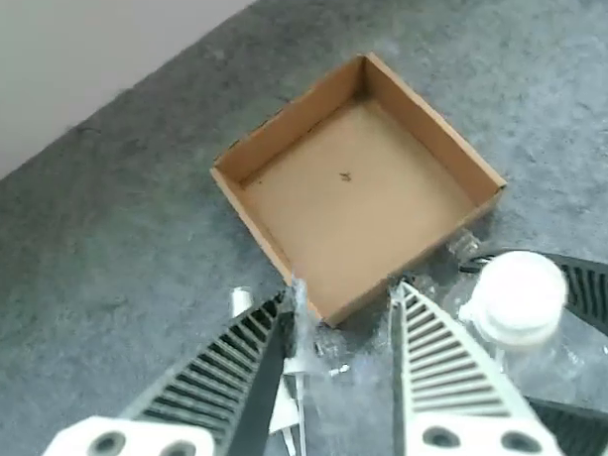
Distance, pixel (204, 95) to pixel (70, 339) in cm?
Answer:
About 24.4 cm.
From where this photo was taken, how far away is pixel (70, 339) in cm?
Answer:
About 37.4 cm.
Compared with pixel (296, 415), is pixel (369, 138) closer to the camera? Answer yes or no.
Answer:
No.
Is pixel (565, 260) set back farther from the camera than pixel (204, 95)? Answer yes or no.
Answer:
No.
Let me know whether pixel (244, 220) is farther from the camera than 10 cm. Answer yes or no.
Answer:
Yes.
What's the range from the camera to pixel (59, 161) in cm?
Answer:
About 43.9 cm.
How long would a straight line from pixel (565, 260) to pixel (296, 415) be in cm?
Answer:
About 20.7 cm.
